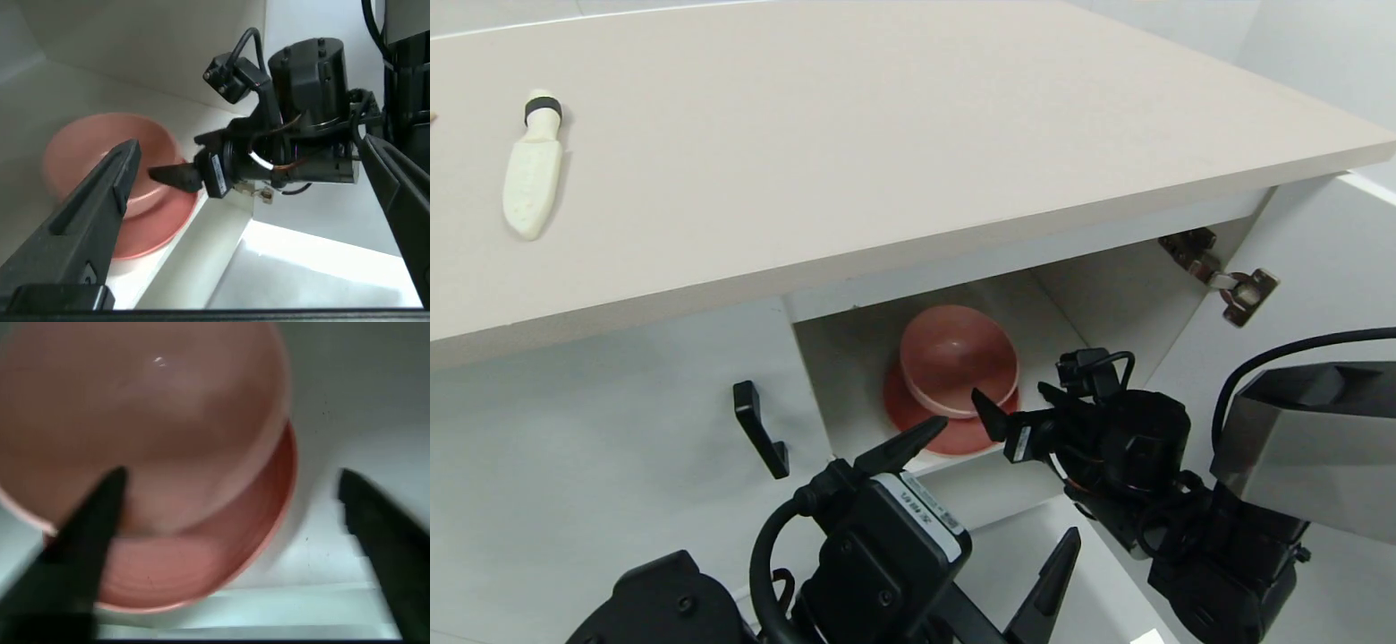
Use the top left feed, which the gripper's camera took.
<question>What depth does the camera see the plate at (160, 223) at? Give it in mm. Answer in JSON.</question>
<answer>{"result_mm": 358}</answer>
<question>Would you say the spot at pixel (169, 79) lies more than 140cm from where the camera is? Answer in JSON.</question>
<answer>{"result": false}</answer>
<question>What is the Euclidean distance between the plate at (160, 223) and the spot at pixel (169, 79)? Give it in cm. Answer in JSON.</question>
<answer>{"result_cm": 29.8}</answer>
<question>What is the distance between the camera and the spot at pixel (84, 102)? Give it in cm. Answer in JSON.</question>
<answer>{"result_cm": 57.2}</answer>
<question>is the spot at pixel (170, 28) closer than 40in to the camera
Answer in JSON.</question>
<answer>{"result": true}</answer>
